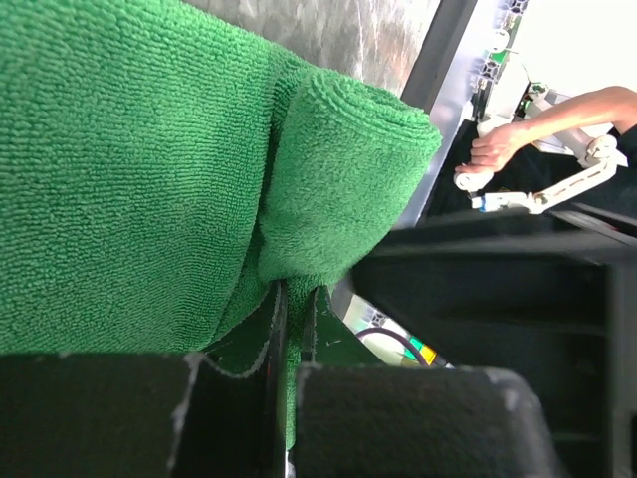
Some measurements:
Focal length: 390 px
**What distance is there between the green towel at pixel 130,169 and the point at 137,289?**
0.03 m.

**Check whether the distance from the camera to the green towel at pixel 130,169 exceeds 0.06 m. Yes or no?**
Yes.

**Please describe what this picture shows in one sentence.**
A black gripper pinches a bunched portion of a green terry cloth on a metallic surface, while a person's arm and a white jointed mechanism are visible in the background.

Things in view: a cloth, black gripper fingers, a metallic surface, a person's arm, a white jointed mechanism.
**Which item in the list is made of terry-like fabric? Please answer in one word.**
Cloth

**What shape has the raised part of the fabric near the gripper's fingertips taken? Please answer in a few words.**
A rolled or folded loop

**How far would I have to move to get from the point at 176,33 to the point at 91,212 in a straight line?**
0.04 m.

